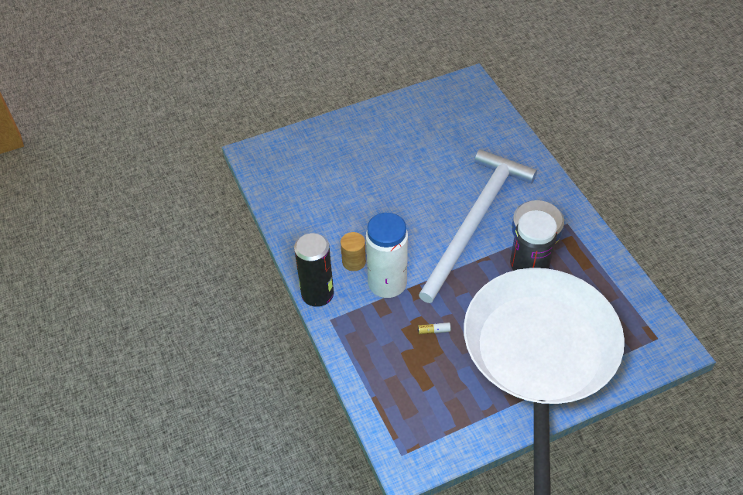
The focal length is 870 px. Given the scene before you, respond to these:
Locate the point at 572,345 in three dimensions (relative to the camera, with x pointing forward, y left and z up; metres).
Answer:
(1.352, -0.311, -0.152)

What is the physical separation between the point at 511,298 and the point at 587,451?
80.6cm

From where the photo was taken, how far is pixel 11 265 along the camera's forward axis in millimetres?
2416

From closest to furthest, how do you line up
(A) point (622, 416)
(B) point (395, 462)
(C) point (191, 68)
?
(B) point (395, 462)
(A) point (622, 416)
(C) point (191, 68)

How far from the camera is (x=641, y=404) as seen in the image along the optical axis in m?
2.12

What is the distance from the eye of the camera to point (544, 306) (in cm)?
139.6

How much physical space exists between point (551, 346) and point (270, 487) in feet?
3.04

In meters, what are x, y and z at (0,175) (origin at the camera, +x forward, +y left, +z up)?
(2.622, 1.114, 0.215)

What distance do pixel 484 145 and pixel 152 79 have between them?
5.247 ft

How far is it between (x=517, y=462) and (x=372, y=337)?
0.83 metres

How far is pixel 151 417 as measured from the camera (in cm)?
212.7

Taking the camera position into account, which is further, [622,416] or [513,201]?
[622,416]

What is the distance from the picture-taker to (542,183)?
1.56 metres

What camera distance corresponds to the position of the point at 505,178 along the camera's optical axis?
1.55 m

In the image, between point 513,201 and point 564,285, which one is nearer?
point 564,285

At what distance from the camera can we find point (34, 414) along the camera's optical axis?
2139 mm

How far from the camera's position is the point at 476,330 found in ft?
4.45

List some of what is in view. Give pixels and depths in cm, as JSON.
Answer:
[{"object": "cylinder", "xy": [353, 251], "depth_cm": 141.0}, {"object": "hammer", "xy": [475, 216], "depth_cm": 148.5}]
